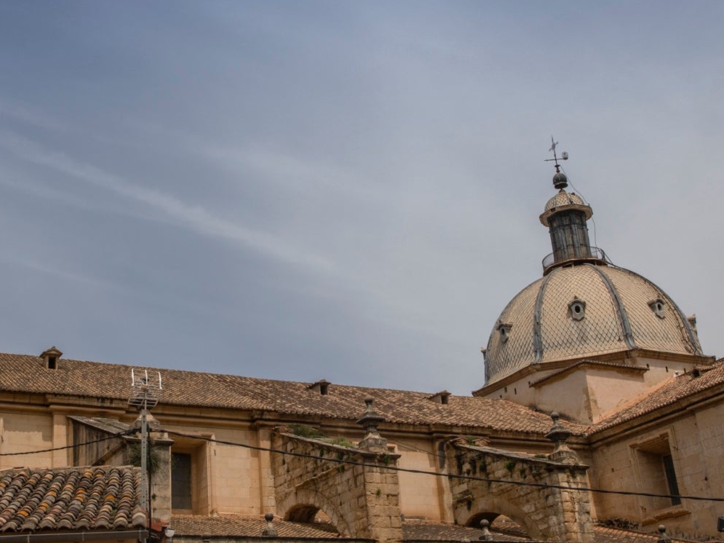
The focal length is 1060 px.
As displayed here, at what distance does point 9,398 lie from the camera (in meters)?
26.2

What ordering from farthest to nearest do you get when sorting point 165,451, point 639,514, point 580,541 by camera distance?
1. point 639,514
2. point 580,541
3. point 165,451

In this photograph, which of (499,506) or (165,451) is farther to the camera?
(499,506)

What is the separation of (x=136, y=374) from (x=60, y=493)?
56.6ft

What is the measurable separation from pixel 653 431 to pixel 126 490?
2349cm

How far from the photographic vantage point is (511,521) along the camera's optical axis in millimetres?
31887

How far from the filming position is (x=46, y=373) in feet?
93.4

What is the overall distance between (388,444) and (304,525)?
136 inches

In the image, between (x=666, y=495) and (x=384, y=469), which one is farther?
(x=666, y=495)

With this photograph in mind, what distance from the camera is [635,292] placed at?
42.6 metres

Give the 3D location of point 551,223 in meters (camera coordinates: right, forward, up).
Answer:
(8.35, 48.14, 2.16)

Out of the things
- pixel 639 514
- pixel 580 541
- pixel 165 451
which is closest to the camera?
pixel 165 451

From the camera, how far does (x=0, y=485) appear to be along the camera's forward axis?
1342cm

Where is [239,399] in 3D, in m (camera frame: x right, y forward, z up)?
(-3.52, 30.39, -3.69)

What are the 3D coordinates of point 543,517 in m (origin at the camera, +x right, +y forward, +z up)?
(4.75, 28.76, -6.48)

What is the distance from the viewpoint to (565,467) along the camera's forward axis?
1147 inches

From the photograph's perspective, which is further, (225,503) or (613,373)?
(613,373)

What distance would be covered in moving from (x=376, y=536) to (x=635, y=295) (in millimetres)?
21133

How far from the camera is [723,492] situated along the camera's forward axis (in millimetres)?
30353

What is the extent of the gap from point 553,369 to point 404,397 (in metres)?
7.00

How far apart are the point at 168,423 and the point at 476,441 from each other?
32.3ft

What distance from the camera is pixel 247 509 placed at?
28580mm

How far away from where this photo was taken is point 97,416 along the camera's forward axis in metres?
27.3
